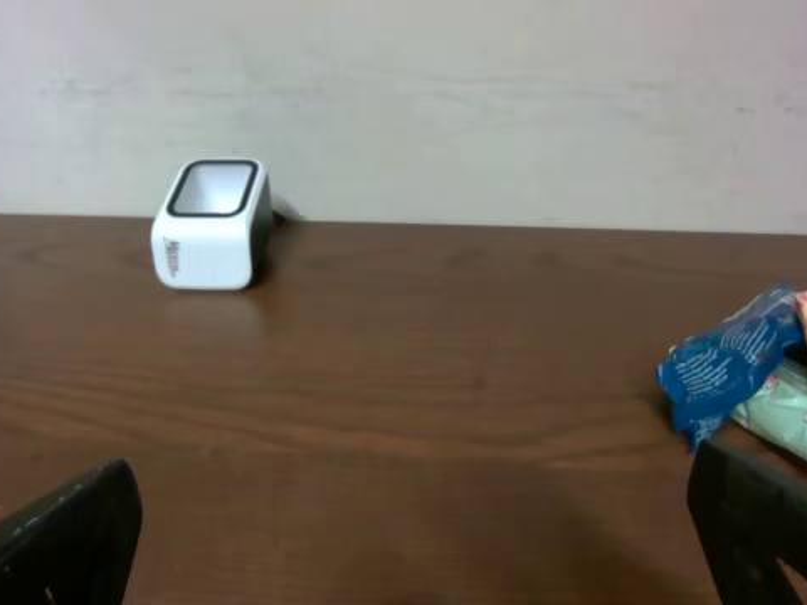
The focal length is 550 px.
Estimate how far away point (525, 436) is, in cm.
33.5
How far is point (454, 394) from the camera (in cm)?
36.8
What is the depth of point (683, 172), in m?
0.561
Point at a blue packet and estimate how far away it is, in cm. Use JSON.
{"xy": [718, 367], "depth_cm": 31.6}
